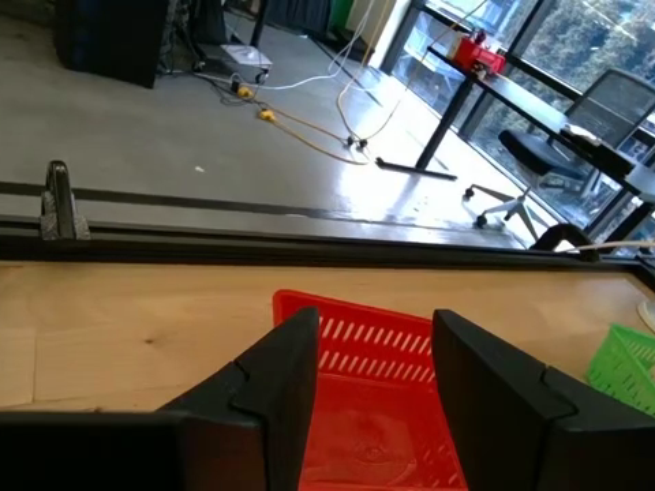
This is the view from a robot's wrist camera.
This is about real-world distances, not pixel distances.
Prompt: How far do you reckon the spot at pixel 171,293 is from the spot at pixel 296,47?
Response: about 477cm

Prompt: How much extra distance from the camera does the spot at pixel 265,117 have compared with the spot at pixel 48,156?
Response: about 113cm

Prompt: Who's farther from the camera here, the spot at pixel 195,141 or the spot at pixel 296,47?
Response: the spot at pixel 296,47

